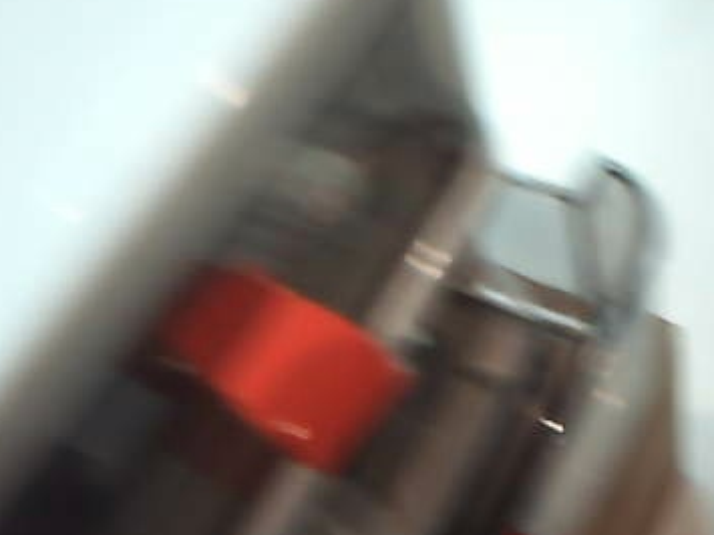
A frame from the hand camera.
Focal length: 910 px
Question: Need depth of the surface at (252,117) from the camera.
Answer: about 10 cm

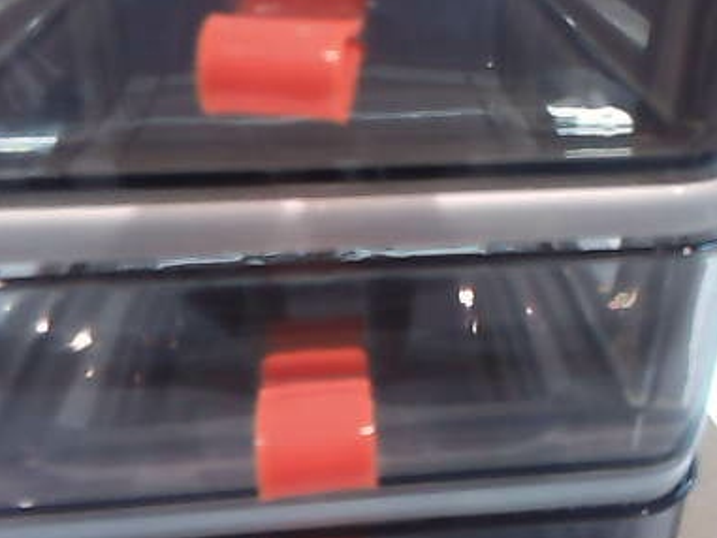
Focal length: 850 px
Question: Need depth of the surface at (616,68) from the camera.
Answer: about 11 cm

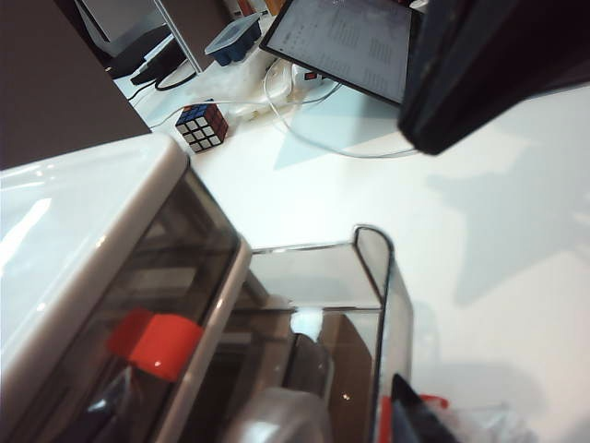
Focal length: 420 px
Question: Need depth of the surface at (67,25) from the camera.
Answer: about 59 cm

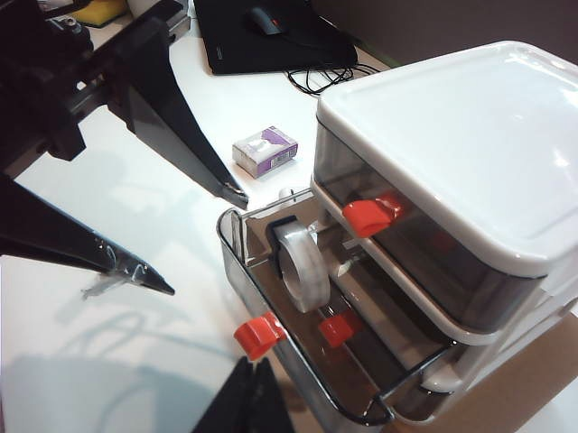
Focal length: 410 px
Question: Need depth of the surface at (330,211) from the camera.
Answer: about 22 cm

